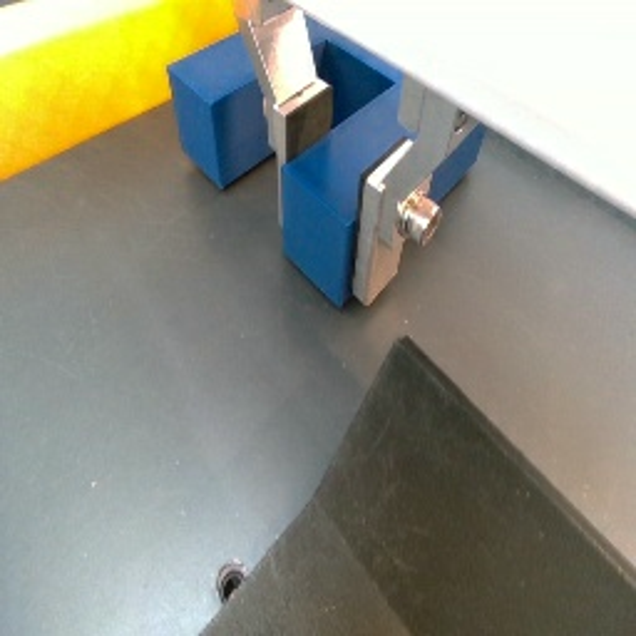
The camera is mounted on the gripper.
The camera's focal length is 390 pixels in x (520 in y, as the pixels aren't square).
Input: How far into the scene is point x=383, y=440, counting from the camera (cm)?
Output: around 9.4 centimeters
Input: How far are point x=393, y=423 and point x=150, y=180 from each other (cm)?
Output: around 14.4 centimeters
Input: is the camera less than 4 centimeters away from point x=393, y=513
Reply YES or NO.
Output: NO
